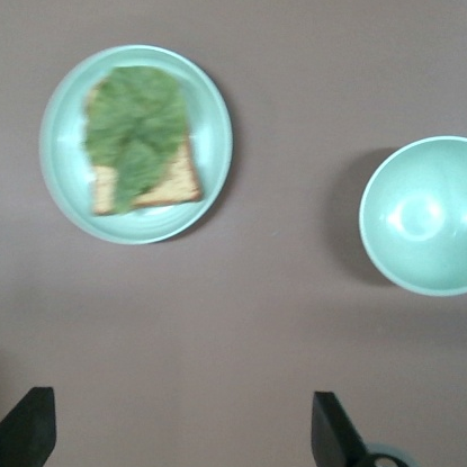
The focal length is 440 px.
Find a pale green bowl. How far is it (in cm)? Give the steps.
Location: (445, 213)
Opposite edges: (444, 136), (444, 296)
Span in pixels = 296 − 136 = 160 px
Real span ≈ 13.8 cm
Distance from the camera = focal length × real span ÷ span in pixels = 440 × 13.8 ÷ 160 = 38.0 cm
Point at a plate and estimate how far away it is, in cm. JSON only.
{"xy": [62, 145], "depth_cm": 46.3}
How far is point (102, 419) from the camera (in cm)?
49.7
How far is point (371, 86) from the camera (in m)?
0.421
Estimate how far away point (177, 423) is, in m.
0.482
